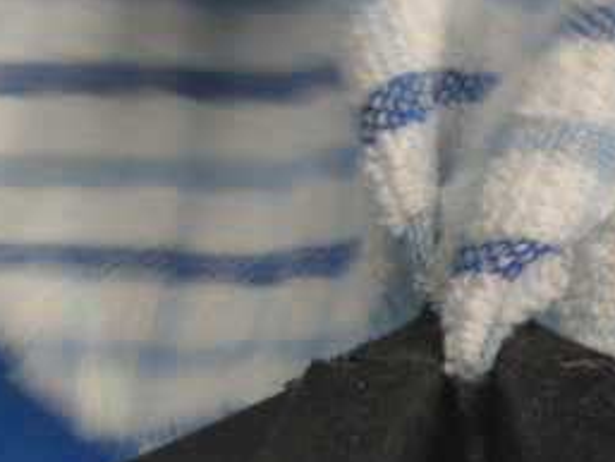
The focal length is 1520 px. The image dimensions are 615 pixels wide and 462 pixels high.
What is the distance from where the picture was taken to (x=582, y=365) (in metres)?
0.136

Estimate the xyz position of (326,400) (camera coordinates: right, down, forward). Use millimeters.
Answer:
(2, 14, 122)

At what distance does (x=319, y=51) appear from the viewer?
0.721 ft

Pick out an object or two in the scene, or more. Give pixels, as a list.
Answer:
- towel (439, 15)

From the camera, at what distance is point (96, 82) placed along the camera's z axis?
225 mm

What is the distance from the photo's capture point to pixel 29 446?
9.53 inches

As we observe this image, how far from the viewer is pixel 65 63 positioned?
8.83 inches

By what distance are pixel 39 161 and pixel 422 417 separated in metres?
0.117

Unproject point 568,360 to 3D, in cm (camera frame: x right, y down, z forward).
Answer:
(2.4, 1.2, 13.7)

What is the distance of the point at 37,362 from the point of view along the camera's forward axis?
22.5 centimetres

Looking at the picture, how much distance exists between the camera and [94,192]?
22.5cm

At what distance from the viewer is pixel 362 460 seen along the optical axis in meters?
0.110
